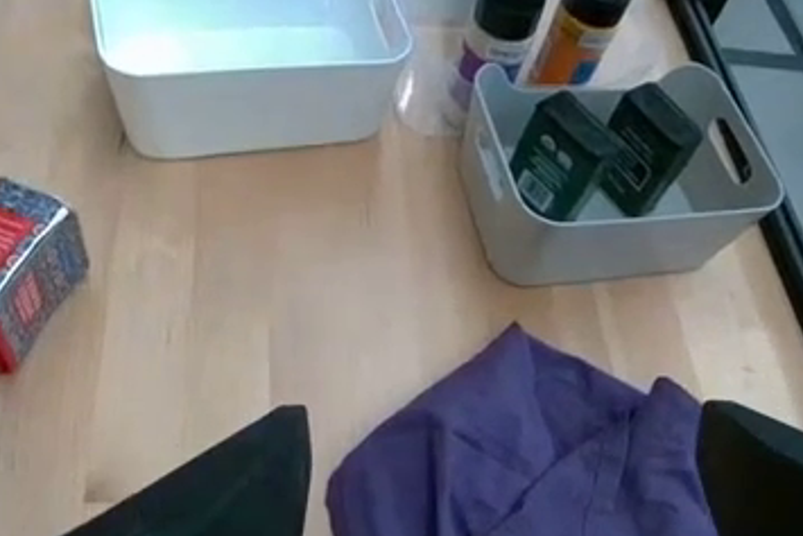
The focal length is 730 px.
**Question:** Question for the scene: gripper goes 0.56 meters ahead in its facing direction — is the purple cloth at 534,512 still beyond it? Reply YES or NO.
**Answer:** NO

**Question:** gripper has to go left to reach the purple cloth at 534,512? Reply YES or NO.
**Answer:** NO

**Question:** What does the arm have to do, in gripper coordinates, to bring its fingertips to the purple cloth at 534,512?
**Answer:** 0.047 meters to the right; 0.188 meters down; 0.244 meters forward

